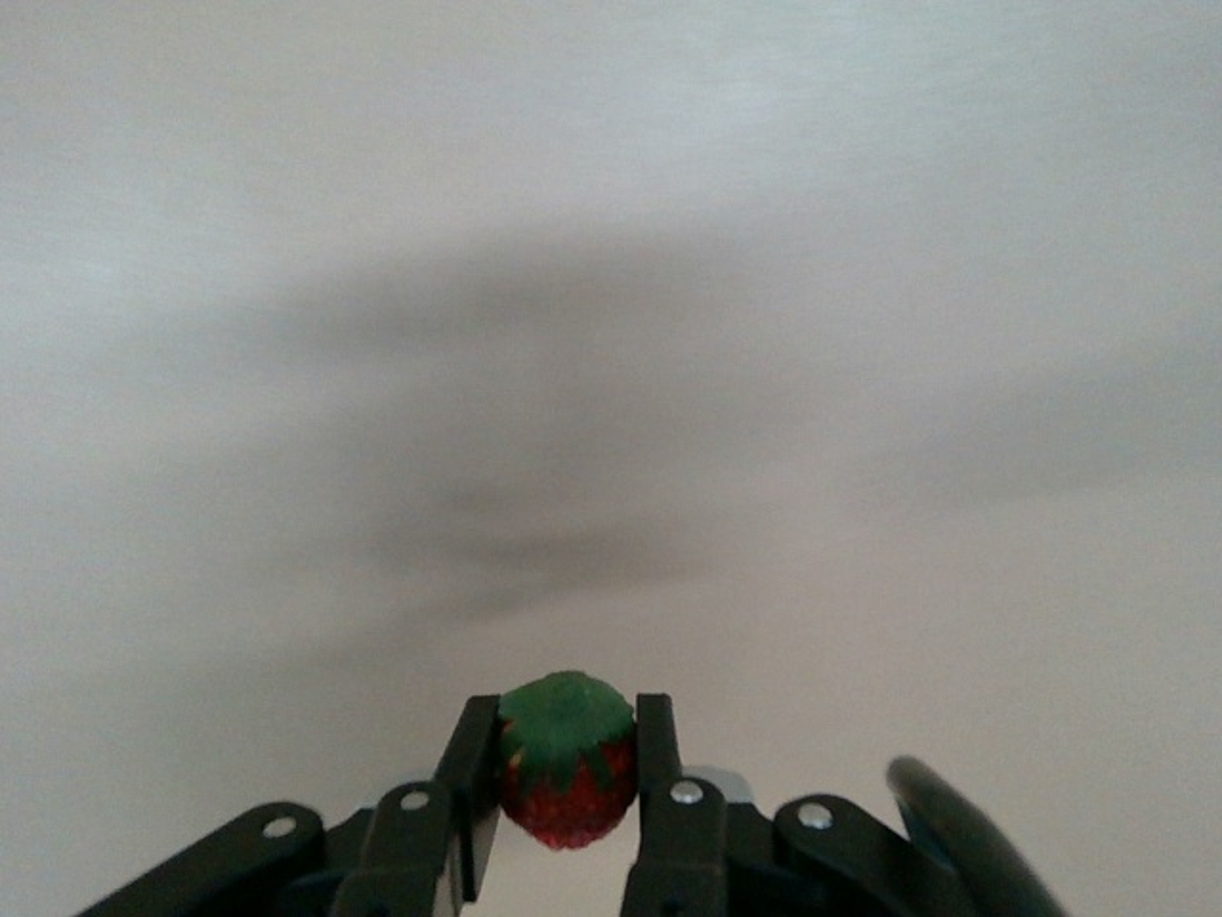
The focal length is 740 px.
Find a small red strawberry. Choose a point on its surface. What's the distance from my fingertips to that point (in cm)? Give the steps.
Where the fingertips would meet: pixel (567, 730), depth ≈ 16.4 cm
Small red strawberry: pixel (566, 725), depth ≈ 13.8 cm
Forward = object depth - fingertip depth = 13.8 - 16.4 = -2.6 cm
Right of the fingertips ≈ 0.2 cm
Down from the fingertips ≈ -1.0 cm
Total distance = sqrt(forward^2 + right^2 + down^2) = sqrt((-2.6)^2 + 0.2^2 + (-1.0)^2) = 2.8 cm
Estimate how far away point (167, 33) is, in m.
0.233
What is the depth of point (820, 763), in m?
0.327
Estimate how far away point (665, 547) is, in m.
0.291
